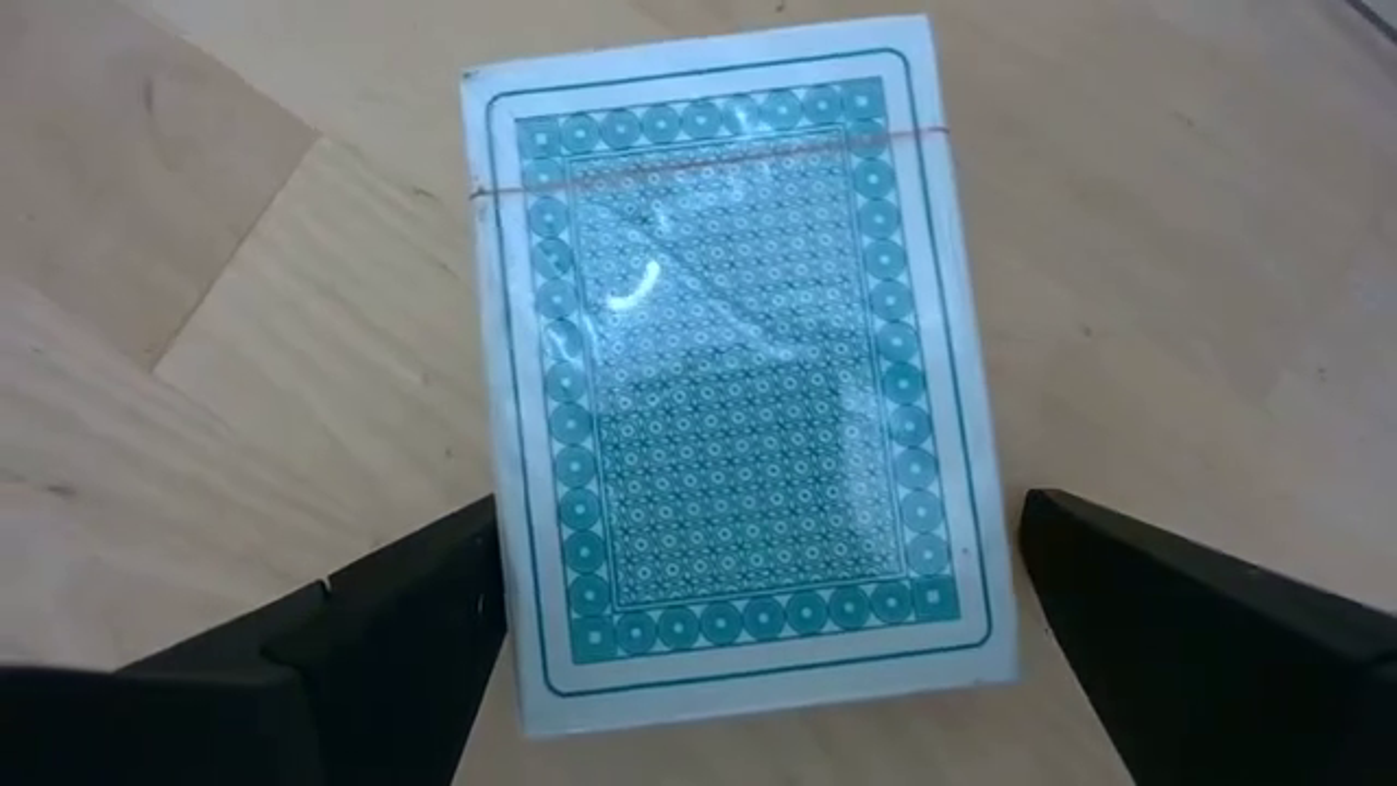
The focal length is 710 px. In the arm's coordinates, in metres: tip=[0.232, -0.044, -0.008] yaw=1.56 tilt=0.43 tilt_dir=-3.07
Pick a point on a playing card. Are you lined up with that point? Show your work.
Playing card: pixel (749, 477)
Where the gripper would land: (771, 514)
Offset right in the image ≈ -0.004 m
Offset up in the image ≈ 0.007 m
Image right, in the arm's axes = (cos(yaw), sin(yaw)) = (cos(1.56), sin(1.56)) = (0.011, 1.000)
Image up, in the arm's axes = (-sin(yaw), cos(yaw)) = (-1.000, 0.011)
Move = offset right × image right + offset up × image up = -0.004 × (0.011, 1.000) + 0.007 × (-1.000, 0.011) = (-0.007, -0.004) m
Goal = tip + move = (0.232, -0.044) + (-0.007, -0.004) = (0.225, -0.048) m
Length of the move = √((-0.007)² + (-0.004)²) = 0.008 m
Lined up (within 0.02 m)? 0.008 < 0.02, so yes
